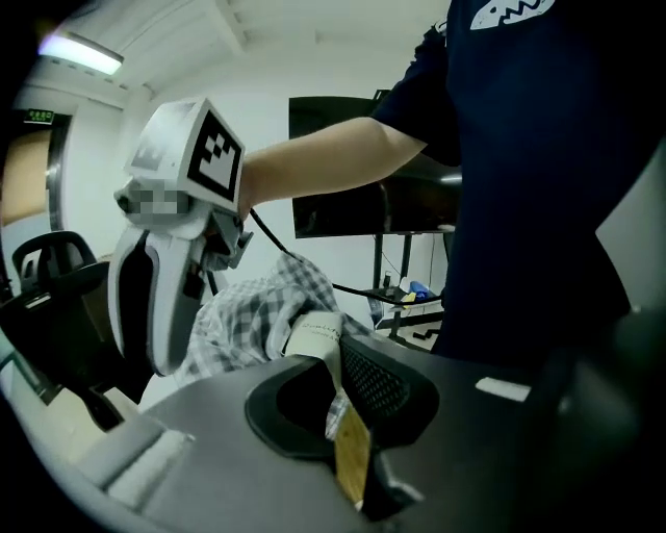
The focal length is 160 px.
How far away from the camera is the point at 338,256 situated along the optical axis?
4.031 ft

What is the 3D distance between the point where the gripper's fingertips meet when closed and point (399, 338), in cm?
135.8

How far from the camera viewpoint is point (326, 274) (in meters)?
1.273

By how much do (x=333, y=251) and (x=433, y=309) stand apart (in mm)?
1236

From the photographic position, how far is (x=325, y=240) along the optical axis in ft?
3.895

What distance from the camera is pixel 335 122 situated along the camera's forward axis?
572 millimetres

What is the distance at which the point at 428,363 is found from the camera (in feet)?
0.193

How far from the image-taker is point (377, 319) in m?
0.417

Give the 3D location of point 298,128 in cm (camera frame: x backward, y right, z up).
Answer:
(-57.9, -17.0, 61.1)

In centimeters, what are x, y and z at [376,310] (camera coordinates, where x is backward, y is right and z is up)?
(-42.6, 11.5, -13.7)

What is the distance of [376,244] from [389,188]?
1.157 feet

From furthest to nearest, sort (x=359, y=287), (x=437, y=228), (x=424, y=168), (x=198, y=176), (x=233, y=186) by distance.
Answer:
1. (x=359, y=287)
2. (x=437, y=228)
3. (x=424, y=168)
4. (x=233, y=186)
5. (x=198, y=176)

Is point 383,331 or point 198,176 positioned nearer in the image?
point 198,176

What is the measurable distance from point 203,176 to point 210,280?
1553 mm

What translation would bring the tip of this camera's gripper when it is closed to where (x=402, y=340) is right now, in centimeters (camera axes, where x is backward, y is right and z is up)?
(-107.0, 55.1, -60.6)

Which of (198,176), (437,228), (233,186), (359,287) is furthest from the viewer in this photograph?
(359,287)

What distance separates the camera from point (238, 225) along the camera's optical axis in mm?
128

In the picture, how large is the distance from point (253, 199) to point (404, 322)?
65.22 inches

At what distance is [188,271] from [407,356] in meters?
0.160

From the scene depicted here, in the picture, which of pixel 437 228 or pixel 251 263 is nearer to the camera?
pixel 437 228

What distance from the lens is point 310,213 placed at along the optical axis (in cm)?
70.9

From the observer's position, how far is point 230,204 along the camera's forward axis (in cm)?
10.6

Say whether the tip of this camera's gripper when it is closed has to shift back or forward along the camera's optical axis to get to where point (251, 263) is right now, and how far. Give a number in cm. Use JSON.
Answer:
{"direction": "forward", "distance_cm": 111.3}

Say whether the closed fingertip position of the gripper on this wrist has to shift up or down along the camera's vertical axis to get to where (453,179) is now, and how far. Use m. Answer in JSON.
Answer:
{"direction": "up", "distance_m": 0.507}

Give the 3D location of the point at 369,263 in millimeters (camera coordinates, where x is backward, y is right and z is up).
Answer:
(-1258, 280, -12)

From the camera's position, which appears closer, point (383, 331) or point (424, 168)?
point (424, 168)

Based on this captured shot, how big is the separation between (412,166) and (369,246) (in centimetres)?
66.2
